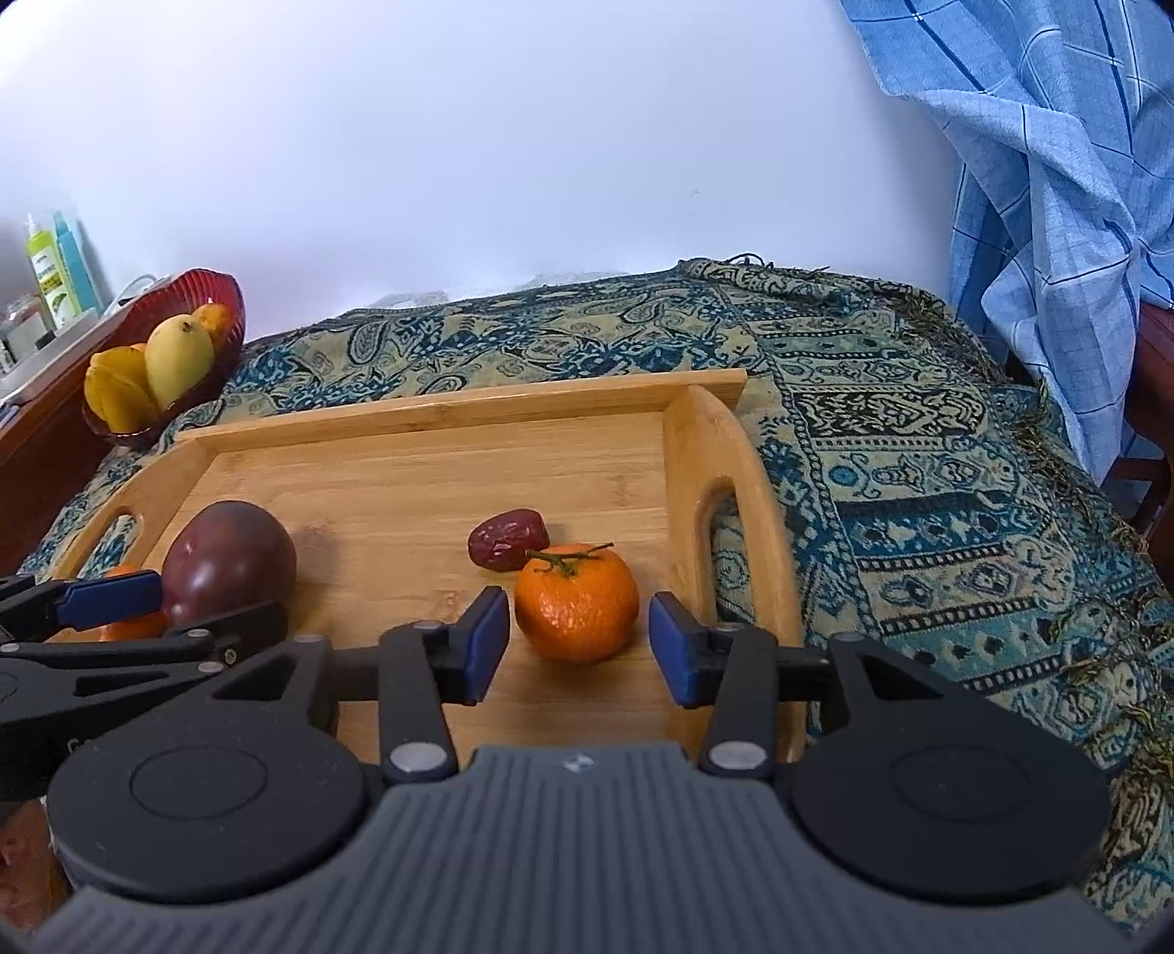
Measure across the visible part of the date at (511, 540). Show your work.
True span: about 3.2 cm
Edge pixels: (468, 555), (546, 529)
Apparent span = sqrt((546 - 468)^2 + (555 - 529)^2) = 82 px
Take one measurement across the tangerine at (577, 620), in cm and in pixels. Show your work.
True span: about 3.9 cm
Edge pixels: (572, 543), (580, 665)
Apparent span = sqrt((580 - 572)^2 + (665 - 543)^2) = 122 px
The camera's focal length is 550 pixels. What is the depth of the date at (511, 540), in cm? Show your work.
Distance = focal length * true span / apparent span = 550 * 3.2 / 82 = 21.5 cm
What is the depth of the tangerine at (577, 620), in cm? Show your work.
Distance = focal length * true span / apparent span = 550 * 3.9 / 122 = 17.6 cm
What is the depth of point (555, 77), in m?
0.44
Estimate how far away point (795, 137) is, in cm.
45.1
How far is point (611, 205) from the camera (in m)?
0.52
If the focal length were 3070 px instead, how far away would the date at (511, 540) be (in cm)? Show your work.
Distance = focal length * true span / apparent span = 3070 * 3.2 / 82 = 119.8 cm
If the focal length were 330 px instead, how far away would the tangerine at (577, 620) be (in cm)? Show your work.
Distance = focal length * true span / apparent span = 330 * 3.9 / 122 = 10.5 cm
